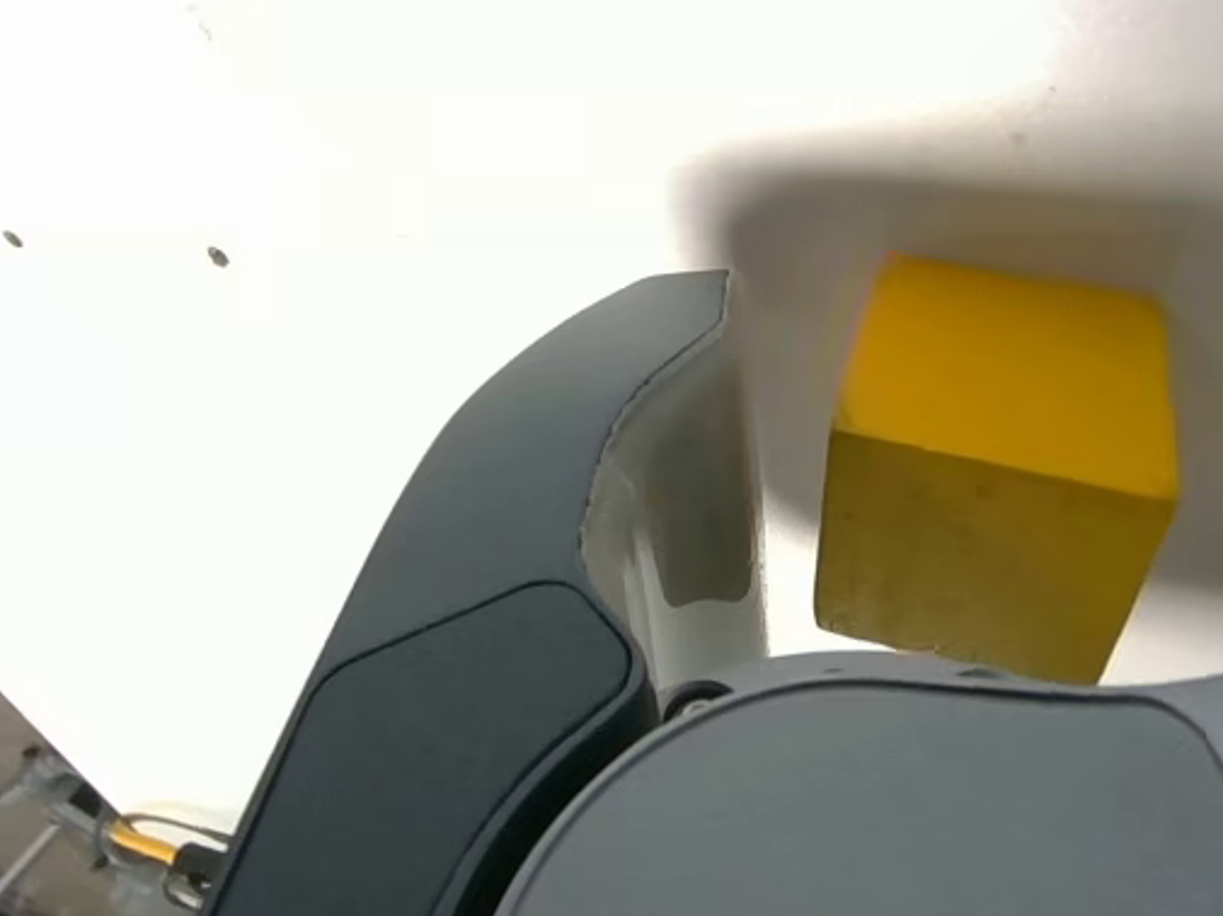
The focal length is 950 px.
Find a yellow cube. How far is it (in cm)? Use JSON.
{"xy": [994, 461], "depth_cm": 10.9}
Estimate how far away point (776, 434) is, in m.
0.173
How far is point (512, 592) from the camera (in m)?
0.075
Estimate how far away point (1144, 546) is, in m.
0.109
